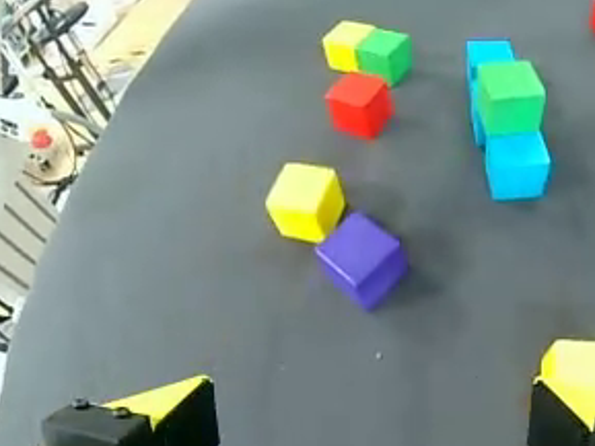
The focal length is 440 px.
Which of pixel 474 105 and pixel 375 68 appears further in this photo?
pixel 375 68

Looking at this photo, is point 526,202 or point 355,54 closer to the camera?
point 526,202

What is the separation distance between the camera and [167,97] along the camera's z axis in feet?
1.250

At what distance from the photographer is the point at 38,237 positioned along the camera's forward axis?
23.40 inches

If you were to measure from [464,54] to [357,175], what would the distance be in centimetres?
14.4

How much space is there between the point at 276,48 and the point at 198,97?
84mm

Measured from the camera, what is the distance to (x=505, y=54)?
24.9cm

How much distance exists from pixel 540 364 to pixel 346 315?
3.86 inches

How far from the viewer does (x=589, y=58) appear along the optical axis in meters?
0.268

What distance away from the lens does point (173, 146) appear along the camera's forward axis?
334mm

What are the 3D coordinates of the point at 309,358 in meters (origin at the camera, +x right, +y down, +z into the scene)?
(0.005, 0.067, 0.208)

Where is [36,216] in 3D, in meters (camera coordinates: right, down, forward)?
(-0.415, -0.011, 0.595)

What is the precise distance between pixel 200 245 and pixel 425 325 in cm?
14.4

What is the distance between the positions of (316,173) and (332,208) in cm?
2.1

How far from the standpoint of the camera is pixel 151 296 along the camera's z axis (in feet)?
0.845

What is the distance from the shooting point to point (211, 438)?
100mm

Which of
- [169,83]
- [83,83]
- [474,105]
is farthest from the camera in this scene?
[83,83]

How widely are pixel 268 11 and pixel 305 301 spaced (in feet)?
1.105

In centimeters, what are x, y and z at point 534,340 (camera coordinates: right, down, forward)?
(10.9, 5.6, 17.7)

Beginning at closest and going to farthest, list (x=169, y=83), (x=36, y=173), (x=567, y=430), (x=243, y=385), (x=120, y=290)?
(x=567, y=430), (x=243, y=385), (x=120, y=290), (x=169, y=83), (x=36, y=173)

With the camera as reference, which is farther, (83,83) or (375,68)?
(83,83)

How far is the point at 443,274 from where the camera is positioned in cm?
21.1

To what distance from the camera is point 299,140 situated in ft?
0.969
